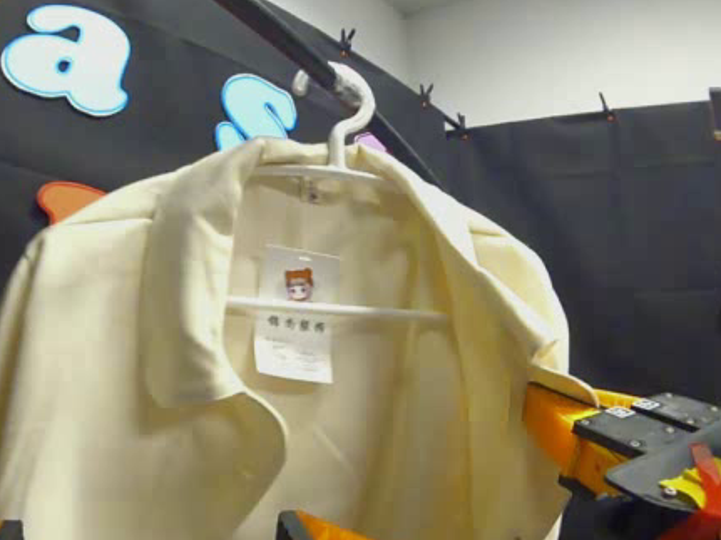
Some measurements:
How far do you reckon point 517,181 is from point 332,425?
1: 1286 millimeters
2: 2346 millimeters

1

I'm checking: point 245,298 further than 400 millimeters from the camera?
1: No
2: Yes

1

If I drew a straight line from point 355,378 to point 367,500, how long would it be?
1: 97 millimeters
2: 458 millimeters
3: 45 millimeters
4: 211 millimeters

1

How far back from the lens is point 517,181?
1: 1469 millimeters
2: 3166 millimeters

1

How far into the scene is point 367,500, counting from the camera?
1: 221 millimeters
2: 338 millimeters

2

